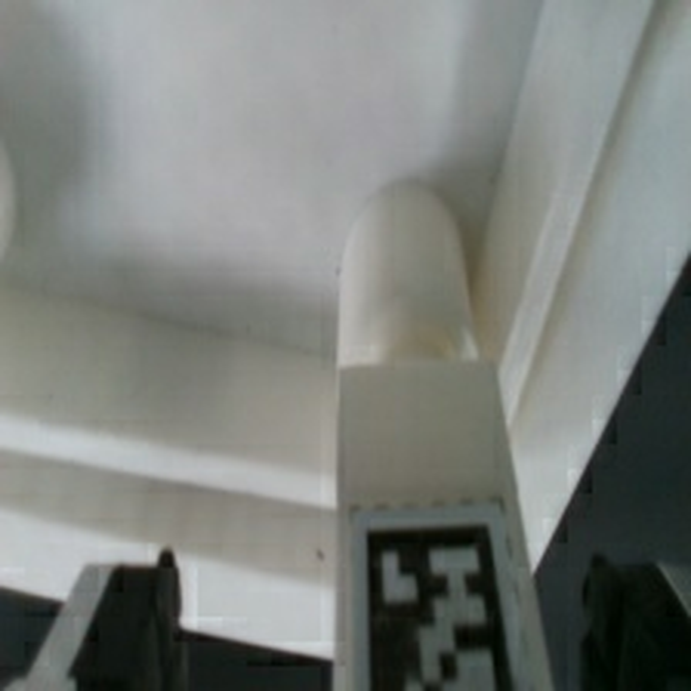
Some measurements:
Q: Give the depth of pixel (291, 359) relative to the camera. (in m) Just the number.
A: 0.138
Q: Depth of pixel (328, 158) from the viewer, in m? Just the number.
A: 0.119
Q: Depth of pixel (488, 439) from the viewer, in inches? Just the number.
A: 3.5
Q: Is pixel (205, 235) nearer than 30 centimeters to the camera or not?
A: Yes.
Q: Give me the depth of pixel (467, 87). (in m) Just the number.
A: 0.113
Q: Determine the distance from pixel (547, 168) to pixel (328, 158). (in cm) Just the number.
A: 5.0
